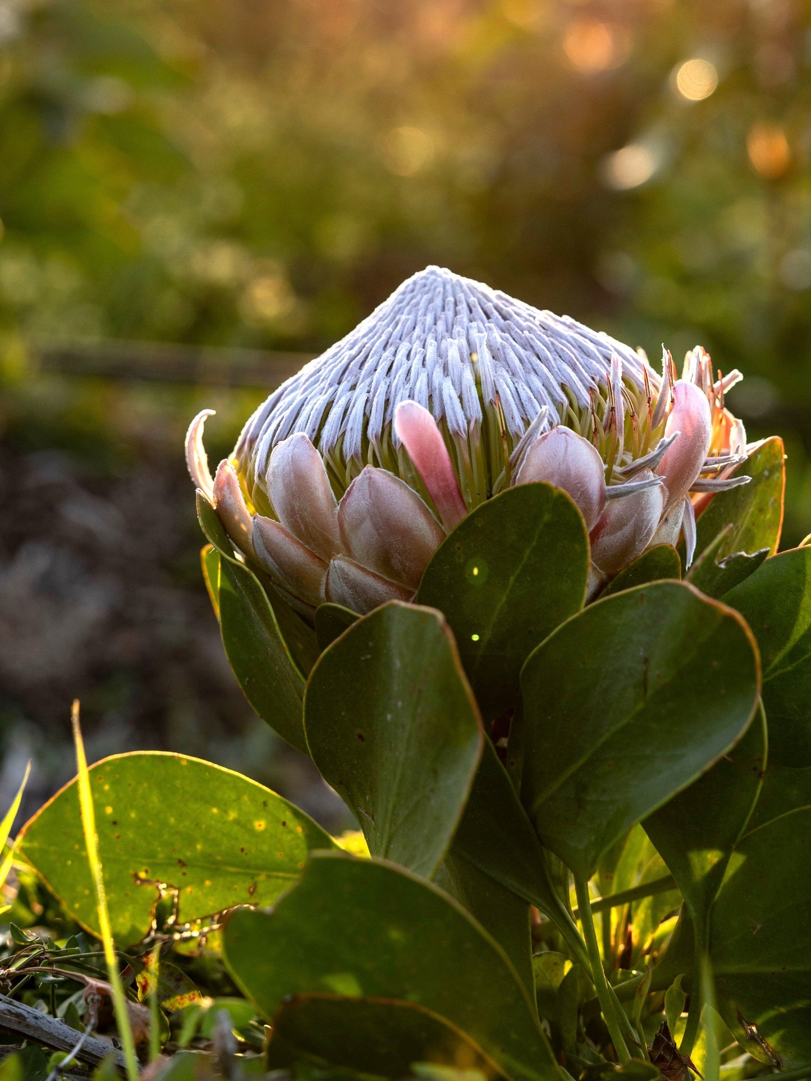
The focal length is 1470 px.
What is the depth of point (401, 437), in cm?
42.0
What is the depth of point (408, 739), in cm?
37.8
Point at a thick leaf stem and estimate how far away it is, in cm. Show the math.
Pixel: (600, 970)
Endpoints: (576, 877), (622, 1063)
Size in pixels = sqrt((622 - 576)^2 + (1063 - 877)^2) = 192 px
Real size ≈ 5.2 cm
Distance from the camera = focal length * real size / size in pixels = 1470 * 5.2 / 192 = 39.8 cm
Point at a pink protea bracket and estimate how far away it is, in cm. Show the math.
Pixel: (687, 442)
Endpoints: (668, 511), (694, 384)
Size in pixels = sqrt((694 - 668)^2 + (511 - 384)^2) = 130 px
Real size ≈ 3.8 cm
Distance from the camera = focal length * real size / size in pixels = 1470 * 3.8 / 130 = 43.0 cm
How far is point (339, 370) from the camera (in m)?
0.46
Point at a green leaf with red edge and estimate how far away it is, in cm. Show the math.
Pixel: (169, 840)
Endpoints: (17, 849), (329, 836)
Size in pixels = sqrt((329 - 17)^2 + (849 - 836)^2) = 312 px
Real size ≈ 9.5 cm
Distance from the camera = focal length * real size / size in pixels = 1470 * 9.5 / 312 = 44.8 cm
